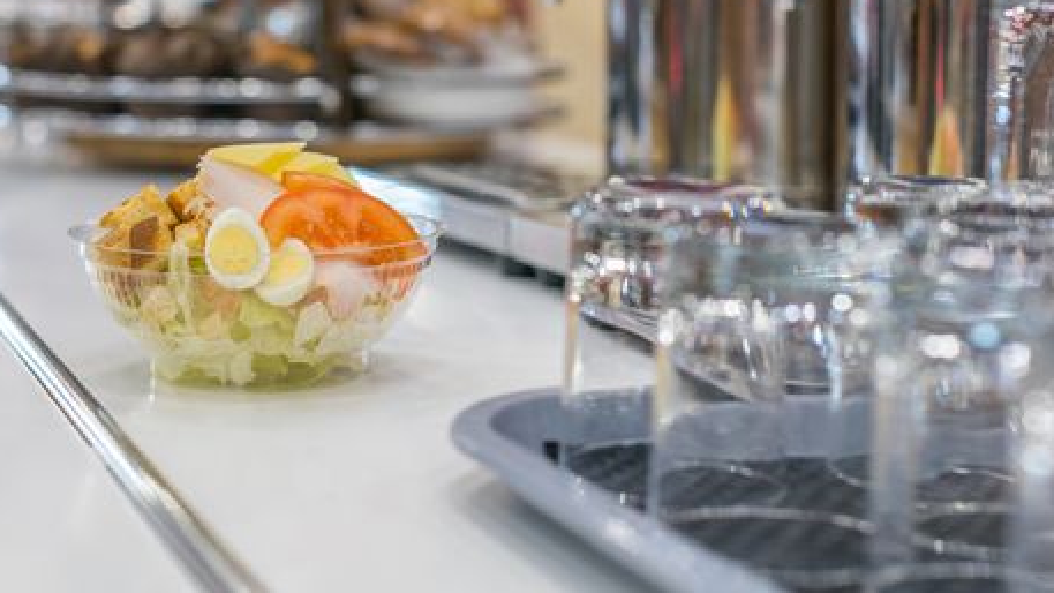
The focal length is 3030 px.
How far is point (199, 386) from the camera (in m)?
1.334
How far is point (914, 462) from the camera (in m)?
1.050
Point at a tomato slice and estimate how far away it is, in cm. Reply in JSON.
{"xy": [340, 220], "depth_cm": 132.3}
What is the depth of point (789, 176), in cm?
173.5
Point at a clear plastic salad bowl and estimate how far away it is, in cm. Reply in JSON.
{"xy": [254, 324], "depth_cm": 130.0}
